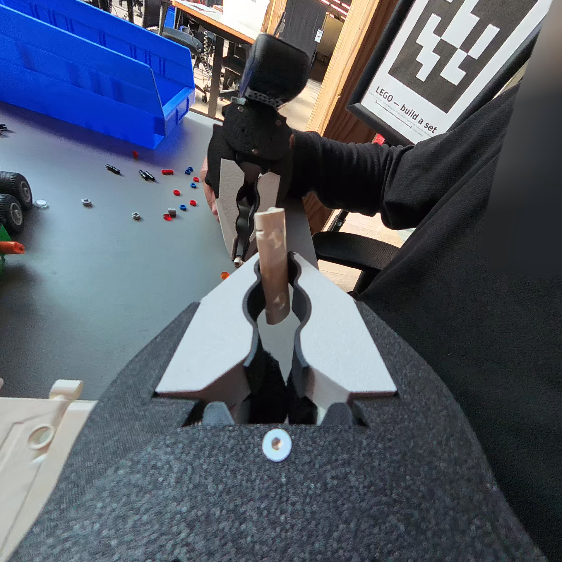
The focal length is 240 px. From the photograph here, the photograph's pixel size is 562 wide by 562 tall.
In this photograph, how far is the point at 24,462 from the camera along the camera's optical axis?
8.0 centimetres

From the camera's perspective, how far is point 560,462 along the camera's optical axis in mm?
163

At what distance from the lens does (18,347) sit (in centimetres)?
14.9

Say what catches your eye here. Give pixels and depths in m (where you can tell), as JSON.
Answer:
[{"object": "grey table", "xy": [91, 304], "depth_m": 0.181}, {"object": "white pin", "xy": [237, 260]}, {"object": "tan Technic beam", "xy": [271, 243], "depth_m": 0.111}]

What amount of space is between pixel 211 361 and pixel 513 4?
645 millimetres

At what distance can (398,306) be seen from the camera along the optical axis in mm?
306

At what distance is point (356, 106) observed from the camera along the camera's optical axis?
1.790 feet

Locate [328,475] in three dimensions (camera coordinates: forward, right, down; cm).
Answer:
(4.5, 0.9, 3.7)

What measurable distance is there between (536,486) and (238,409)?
221 millimetres

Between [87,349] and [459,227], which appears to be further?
[459,227]

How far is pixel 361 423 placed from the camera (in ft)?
0.198

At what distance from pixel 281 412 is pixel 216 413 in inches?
5.22

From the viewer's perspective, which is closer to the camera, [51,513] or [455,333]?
[51,513]

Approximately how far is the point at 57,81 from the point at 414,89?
586 mm

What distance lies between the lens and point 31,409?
87mm

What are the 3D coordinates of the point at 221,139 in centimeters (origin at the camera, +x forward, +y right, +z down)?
(23.8, -6.0, -14.3)

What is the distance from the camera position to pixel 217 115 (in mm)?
2754

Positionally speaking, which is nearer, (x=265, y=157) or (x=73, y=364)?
(x=73, y=364)
